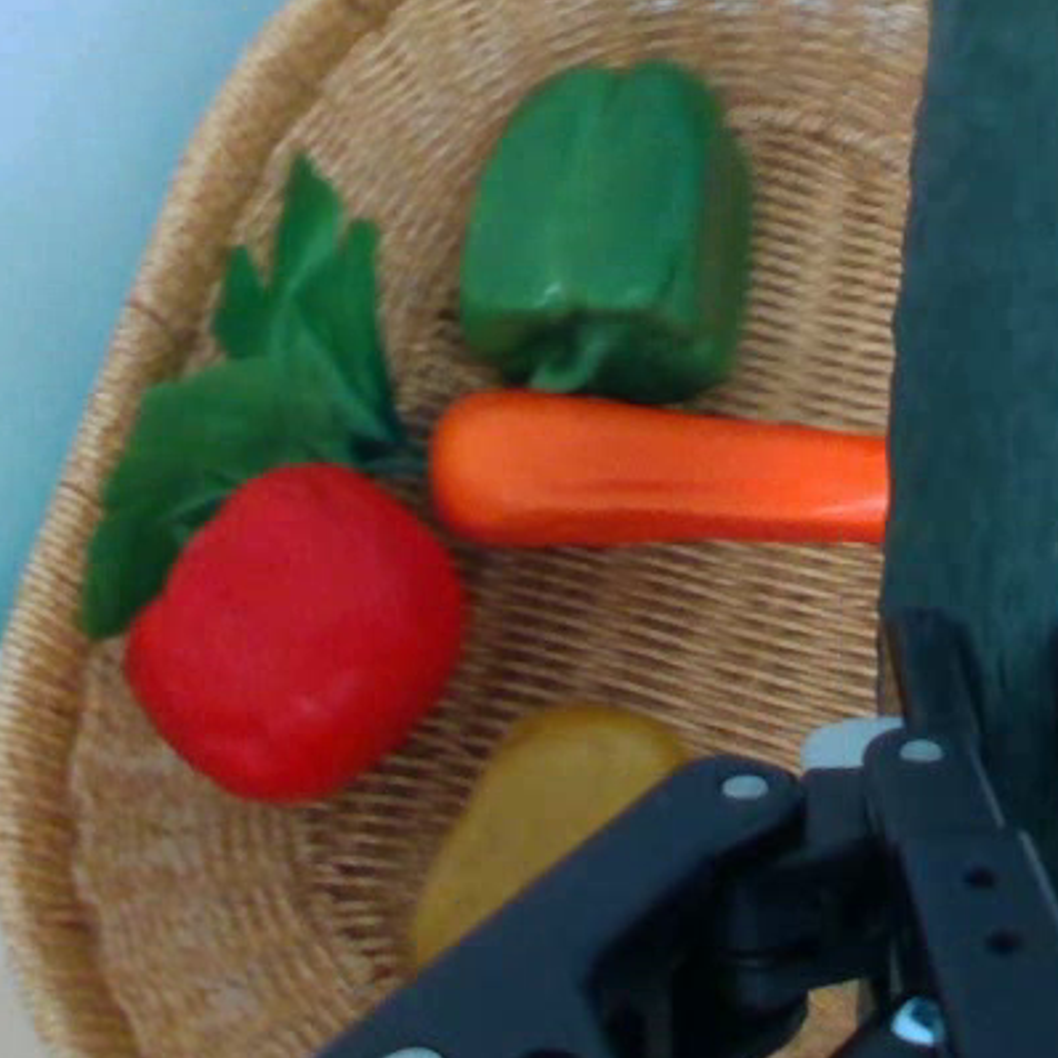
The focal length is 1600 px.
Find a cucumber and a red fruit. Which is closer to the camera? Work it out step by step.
Cucumber: pixel (1038, 336), depth ~ 18.9 cm
Red fruit: pixel (293, 628), depth ~ 37.3 cm
Depths: 18.9 < 37.3
Answer: cucumber
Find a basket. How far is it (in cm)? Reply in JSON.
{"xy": [147, 947], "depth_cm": 39.1}
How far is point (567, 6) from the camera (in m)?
0.437
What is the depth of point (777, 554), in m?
0.437
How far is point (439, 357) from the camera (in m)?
0.453
